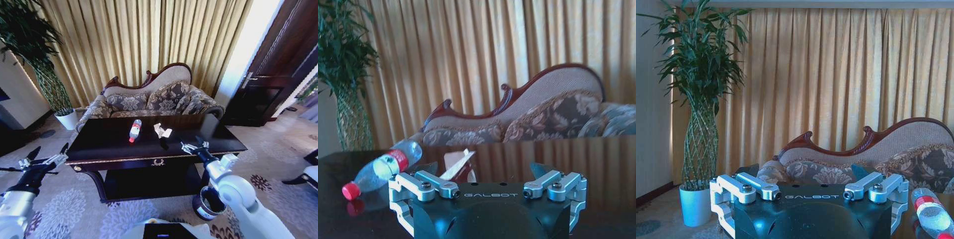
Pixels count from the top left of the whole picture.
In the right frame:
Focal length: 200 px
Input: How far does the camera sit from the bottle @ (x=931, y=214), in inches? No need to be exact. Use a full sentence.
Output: Along the camera's viewing axis, the bottle @ (x=931, y=214) is 18 in out.
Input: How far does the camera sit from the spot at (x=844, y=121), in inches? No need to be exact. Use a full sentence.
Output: Along the camera's viewing axis, the spot at (x=844, y=121) is 95 in out.
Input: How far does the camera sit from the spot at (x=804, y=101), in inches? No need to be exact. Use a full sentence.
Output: Along the camera's viewing axis, the spot at (x=804, y=101) is 96 in out.
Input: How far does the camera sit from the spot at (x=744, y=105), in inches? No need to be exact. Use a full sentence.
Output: Along the camera's viewing axis, the spot at (x=744, y=105) is 98 in out.
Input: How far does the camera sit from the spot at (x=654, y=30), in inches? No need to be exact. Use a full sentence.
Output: Along the camera's viewing axis, the spot at (x=654, y=30) is 86 in out.
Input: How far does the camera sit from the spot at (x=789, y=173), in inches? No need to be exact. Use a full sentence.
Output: Along the camera's viewing axis, the spot at (x=789, y=173) is 64 in out.
